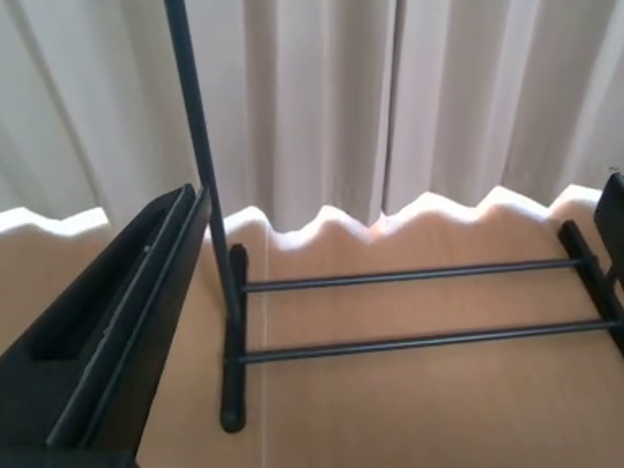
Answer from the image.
The spot at pixel column 25, row 98 is at a depth of 106.5 cm.
In the depth comparison of the spot at pixel column 82, row 98 and the spot at pixel column 480, row 242, the closer one is the spot at pixel column 82, row 98.
The spot at pixel column 293, row 56 is at a depth of 96.5 cm.
From the viewpoint of this photo, the spot at pixel column 342, row 306 is 110.3 cm away.
In the real scene, the spot at pixel column 82, row 98 and the spot at pixel column 25, row 98 are separated by 12.0 cm, point to point.
